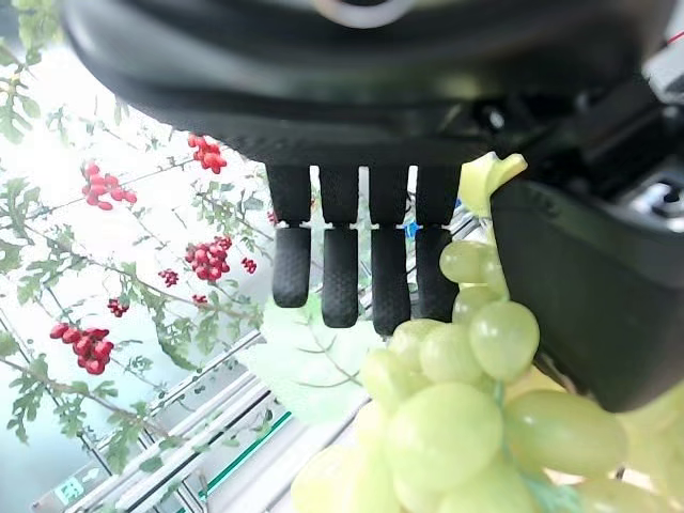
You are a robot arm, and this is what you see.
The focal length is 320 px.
* **depth reading for pixel [377, 357]:** 4in
* **sensor-to-pixel [298, 215] distance:** 5in
* **camera depth of pixel [354, 473]:** 3in
* **distance from camera to pixel [501, 434]:** 3in
* **farther from lens, pixel [454, 490] or pixel [394, 239]:** Pixel [394, 239]
* **line length pixel [394, 239] to pixel [354, 473]:** 3in
* **depth to pixel [545, 295]:** 3in
